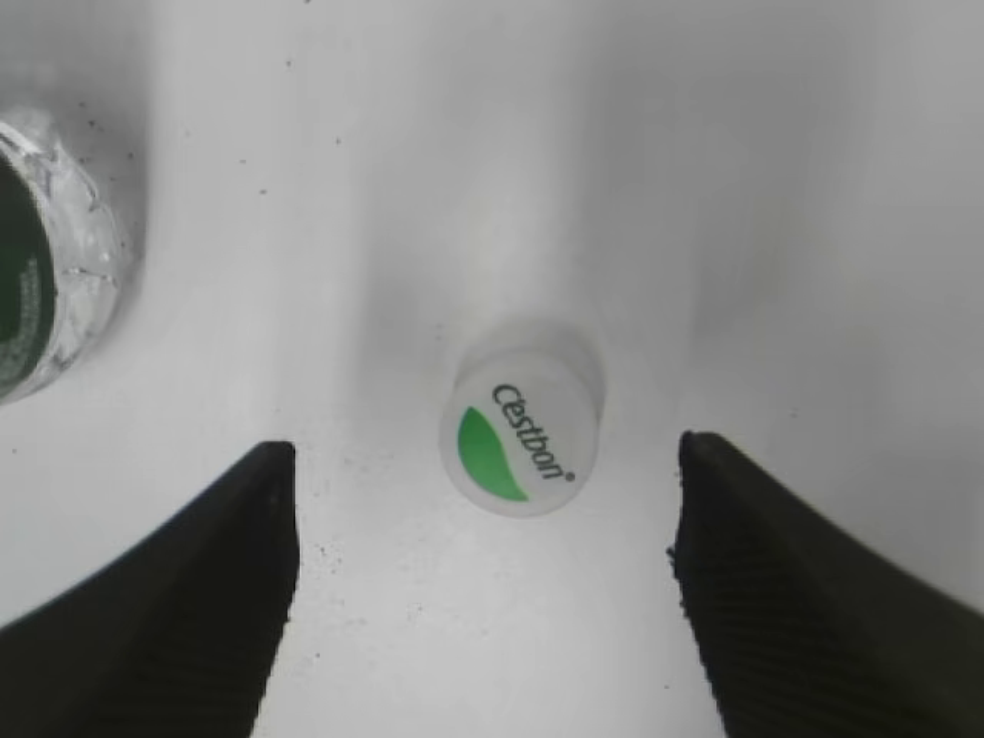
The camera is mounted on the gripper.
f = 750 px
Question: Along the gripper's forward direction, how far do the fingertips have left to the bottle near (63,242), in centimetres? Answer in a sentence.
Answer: Ignoring sideways offset, the bottle near (63,242) is ahead of the fingertips along the gripper's axis by 3.5 cm.

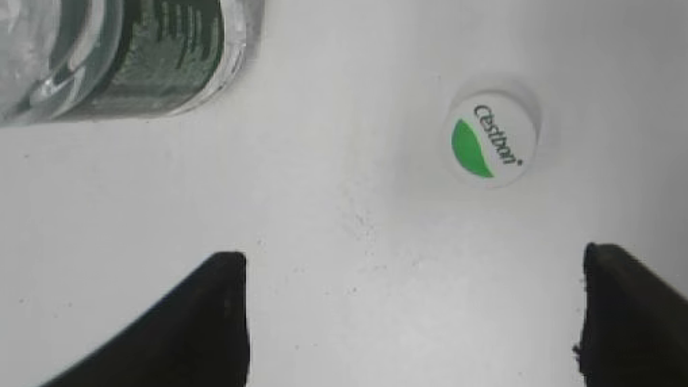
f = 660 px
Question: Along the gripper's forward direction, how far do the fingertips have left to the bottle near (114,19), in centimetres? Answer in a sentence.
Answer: Ignoring sideways offset, the bottle near (114,19) is ahead of the fingertips along the gripper's axis by 5.5 cm.

